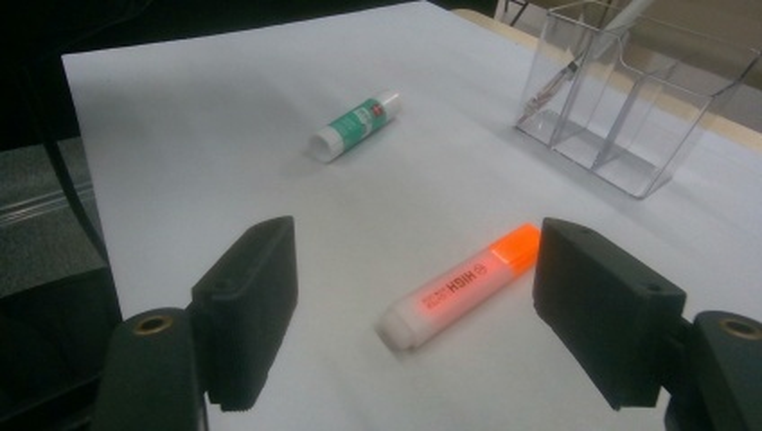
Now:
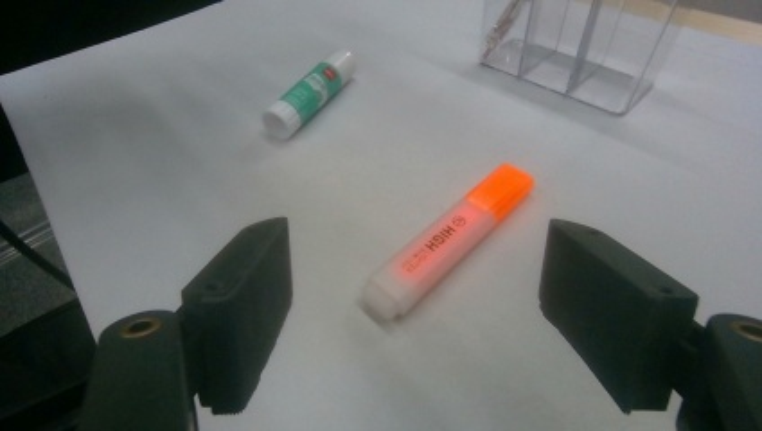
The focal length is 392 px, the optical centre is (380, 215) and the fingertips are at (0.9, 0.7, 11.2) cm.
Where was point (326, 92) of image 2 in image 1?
[370, 126]
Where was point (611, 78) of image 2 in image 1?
[635, 163]
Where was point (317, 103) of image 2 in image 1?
[360, 134]
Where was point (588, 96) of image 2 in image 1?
[611, 175]
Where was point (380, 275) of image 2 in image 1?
[400, 306]
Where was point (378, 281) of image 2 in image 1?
[398, 310]
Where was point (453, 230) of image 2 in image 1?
[474, 277]
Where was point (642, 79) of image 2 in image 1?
[663, 170]
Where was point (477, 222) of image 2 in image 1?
[496, 273]
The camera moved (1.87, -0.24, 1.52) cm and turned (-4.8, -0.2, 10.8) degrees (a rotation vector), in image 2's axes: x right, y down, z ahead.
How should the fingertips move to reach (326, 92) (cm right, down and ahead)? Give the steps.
Match in image 1: (370, 126)
Lens distortion: small
With the camera's turn undone = (370, 126) rotated by (4.8, 0.2, -10.8) degrees = (351, 94)
Parallax in x = 351 − 326 = 25 px
Pixels from centre = 351 − 380 = -29 px
Depth = (focal length × move right − pixels from centre × move ahead) / parallax = (392 × 1.87 − (-29) × 1.52) / 25 = (733.04 − (-44.08)) / 25 = 777.12 / 25 = 31.1 cm
Right of the camera = (x − centre x) × depth / focal length = (326 − 380) × 31.1 / 392 = -4.3 cm
Down from the camera = (y − centre y) × depth / focal length = (92 − 215) × 31.1 / 392 = -9.8 cm
Offset = (right, down, depth) − fingertips = (-4.3, -9.8, 31.1) − (0.9, 0.7, 11.2) = (-5.2, -10.5, 19.9) cm
Between the fingers? no
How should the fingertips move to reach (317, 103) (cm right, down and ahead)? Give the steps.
Match in image 1: (360, 134)
Lens distortion: small
With the camera's turn undone = (360, 134) rotated by (4.8, 0.2, -10.8) degrees = (343, 105)
Parallax in x = 343 − 317 = 26 px
Pixels from centre = 343 − 380 = -37 px
Depth = (focal length × move right − pixels from centre × move ahead) / parallax = (392 × 1.87 − (-37) × 1.52) / 26 = (733.04 − (-56.24)) / 26 = 789.28 / 26 = 30.4 cm
Right of the camera = (x − centre x) × depth / focal length = (317 − 380) × 30.4 / 392 = -4.9 cm
Down from the camera = (y − centre y) × depth / focal length = (103 − 215) × 30.4 / 392 = -8.7 cm
Offset = (right, down, depth) − fingertips = (-4.9, -8.7, 30.4) − (0.9, 0.7, 11.2) = (-5.8, -9.4, 19.2) cm
Between the fingers? no
